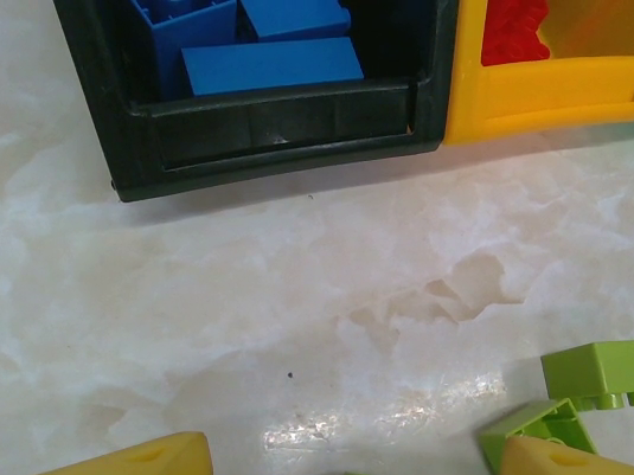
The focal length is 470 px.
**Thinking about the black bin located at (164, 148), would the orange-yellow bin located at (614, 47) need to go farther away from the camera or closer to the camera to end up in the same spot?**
closer

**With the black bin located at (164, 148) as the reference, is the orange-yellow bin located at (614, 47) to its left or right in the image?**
right

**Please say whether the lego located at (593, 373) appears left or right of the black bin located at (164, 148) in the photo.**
right

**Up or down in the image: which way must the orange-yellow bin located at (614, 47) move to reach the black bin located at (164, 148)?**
down

